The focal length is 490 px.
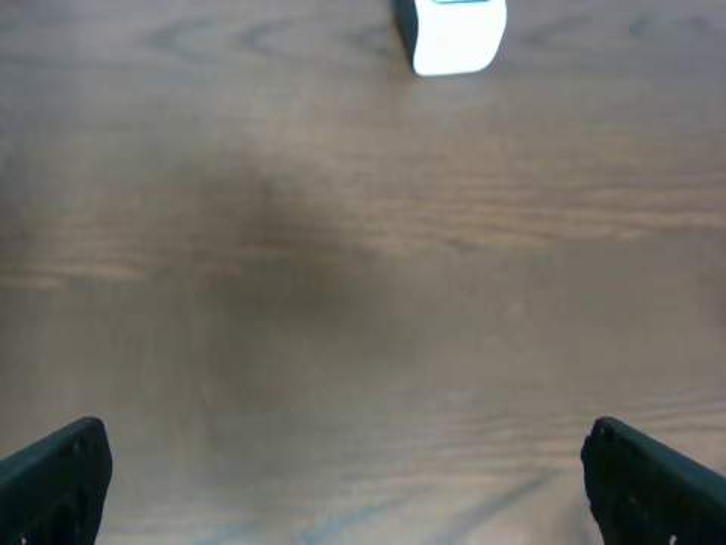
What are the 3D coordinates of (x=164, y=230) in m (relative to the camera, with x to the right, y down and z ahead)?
(-0.162, -0.034, 0.393)

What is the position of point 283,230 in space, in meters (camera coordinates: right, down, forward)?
(-0.067, -0.035, 0.409)

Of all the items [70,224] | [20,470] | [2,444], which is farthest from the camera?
[70,224]

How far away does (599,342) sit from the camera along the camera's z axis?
1.347 ft

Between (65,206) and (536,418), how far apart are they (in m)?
0.41

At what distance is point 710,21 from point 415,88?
1.328 feet

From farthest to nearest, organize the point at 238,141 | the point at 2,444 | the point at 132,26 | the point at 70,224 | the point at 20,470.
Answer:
the point at 132,26
the point at 238,141
the point at 70,224
the point at 2,444
the point at 20,470

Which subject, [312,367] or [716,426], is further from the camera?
[716,426]

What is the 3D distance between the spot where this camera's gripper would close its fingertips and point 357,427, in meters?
0.27

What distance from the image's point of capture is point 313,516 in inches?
12.87

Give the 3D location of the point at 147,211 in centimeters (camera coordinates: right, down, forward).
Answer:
(-17.8, -5.1, 39.8)

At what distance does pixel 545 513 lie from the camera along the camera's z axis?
1.148ft

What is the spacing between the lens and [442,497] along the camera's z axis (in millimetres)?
344

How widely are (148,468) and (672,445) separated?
1.268 ft

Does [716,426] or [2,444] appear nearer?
[2,444]

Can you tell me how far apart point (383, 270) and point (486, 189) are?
0.429 feet

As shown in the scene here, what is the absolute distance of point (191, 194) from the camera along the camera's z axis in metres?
0.41

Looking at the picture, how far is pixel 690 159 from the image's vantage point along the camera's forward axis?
0.51 m

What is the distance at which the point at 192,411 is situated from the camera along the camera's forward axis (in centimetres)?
34.2

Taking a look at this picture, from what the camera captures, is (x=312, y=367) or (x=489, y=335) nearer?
(x=312, y=367)

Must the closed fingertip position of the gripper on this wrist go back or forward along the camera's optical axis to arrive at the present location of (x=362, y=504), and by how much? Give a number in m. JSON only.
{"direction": "forward", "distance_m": 0.239}

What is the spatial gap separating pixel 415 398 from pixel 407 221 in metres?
0.15

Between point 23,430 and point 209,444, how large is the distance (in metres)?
0.12

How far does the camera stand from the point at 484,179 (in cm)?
46.1

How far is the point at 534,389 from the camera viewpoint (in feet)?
1.27

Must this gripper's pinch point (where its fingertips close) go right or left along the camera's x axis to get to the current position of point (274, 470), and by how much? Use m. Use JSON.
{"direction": "left", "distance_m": 0.056}

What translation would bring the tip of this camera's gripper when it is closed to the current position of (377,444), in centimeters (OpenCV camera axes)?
(1.5, 8.9, 25.7)
